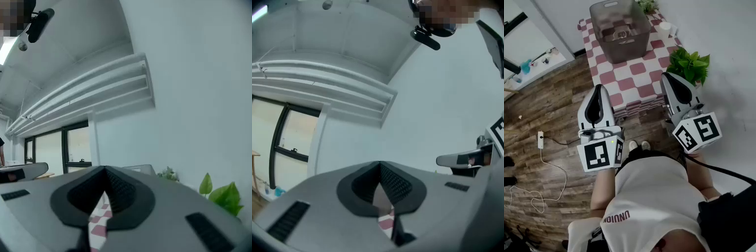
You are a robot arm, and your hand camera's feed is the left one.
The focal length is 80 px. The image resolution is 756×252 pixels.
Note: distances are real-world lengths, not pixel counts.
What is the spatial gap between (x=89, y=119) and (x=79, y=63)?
5.463 feet

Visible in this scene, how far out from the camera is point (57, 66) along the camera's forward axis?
1478 mm

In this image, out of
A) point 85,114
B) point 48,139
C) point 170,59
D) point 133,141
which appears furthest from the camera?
point 48,139

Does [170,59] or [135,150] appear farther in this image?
[135,150]

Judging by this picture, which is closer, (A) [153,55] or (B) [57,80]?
(A) [153,55]

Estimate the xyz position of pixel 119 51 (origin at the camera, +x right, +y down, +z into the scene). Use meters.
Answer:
(-0.069, -1.655, 1.533)

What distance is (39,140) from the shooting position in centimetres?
168.0

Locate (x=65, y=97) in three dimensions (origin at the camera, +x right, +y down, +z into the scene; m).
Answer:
(-0.943, -0.454, 1.073)

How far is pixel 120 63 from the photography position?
0.844 metres

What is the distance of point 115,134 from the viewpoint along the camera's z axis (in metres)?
1.193

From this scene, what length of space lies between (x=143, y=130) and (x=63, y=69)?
2.531 metres

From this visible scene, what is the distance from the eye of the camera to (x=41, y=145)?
5.358ft

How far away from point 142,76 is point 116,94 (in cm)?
50.5

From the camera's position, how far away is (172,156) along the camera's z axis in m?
0.900

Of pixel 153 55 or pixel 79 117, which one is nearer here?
pixel 153 55

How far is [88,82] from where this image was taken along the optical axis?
109.7 cm

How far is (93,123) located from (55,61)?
6.639 ft

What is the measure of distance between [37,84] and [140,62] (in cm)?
303.4

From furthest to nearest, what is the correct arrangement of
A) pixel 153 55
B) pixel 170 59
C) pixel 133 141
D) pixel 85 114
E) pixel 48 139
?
pixel 48 139 > pixel 85 114 > pixel 133 141 > pixel 153 55 > pixel 170 59

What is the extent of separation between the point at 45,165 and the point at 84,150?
1.514 meters

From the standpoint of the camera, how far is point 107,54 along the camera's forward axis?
5.126 feet

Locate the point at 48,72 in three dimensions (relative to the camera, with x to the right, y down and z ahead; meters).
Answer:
(-2.068, -1.544, 1.485)

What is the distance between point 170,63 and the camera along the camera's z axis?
474 millimetres
